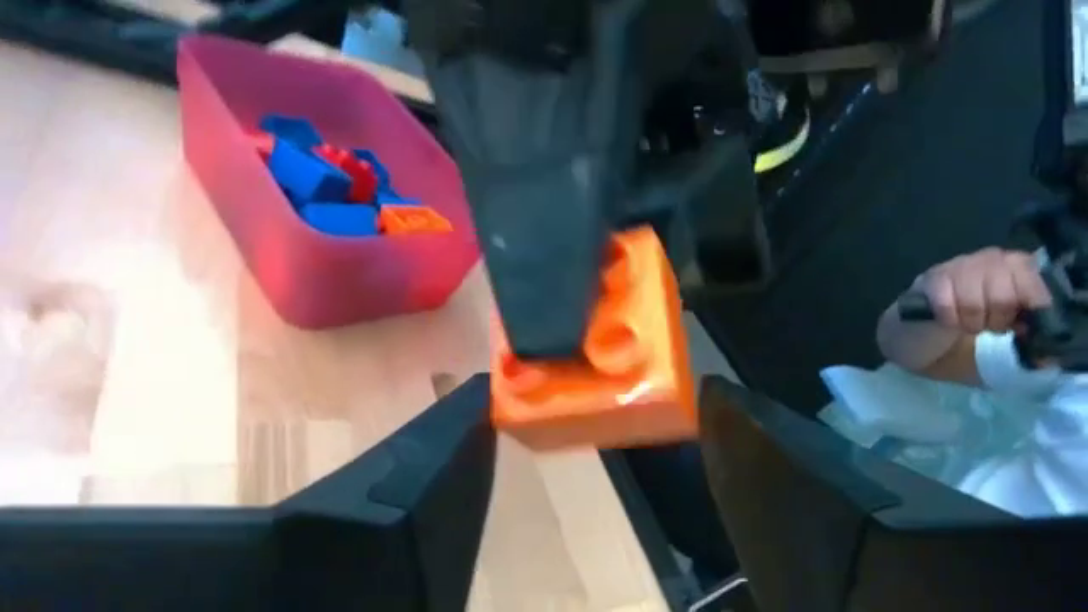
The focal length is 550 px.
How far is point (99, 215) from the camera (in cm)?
27.1
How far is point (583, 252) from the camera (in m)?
0.090
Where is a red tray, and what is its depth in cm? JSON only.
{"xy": [337, 281], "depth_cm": 27.4}
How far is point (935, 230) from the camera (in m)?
1.564
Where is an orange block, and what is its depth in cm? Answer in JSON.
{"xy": [606, 400], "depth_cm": 8.6}
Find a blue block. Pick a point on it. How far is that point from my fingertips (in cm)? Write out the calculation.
Where the fingertips would meet: pixel (599, 408), depth ≈ 11.0 cm
Blue block: pixel (342, 220), depth ≈ 26.2 cm
Forward = object depth - fingertip depth = 26.2 - 11.0 = 15.2 cm
Right of the fingertips ≈ -10.8 cm
Down from the fingertips ≈ -6.3 cm
Distance = √(forward² + right² + down²) = √(15.2² + (-10.8)² + (-6.3)²) = 19.7 cm
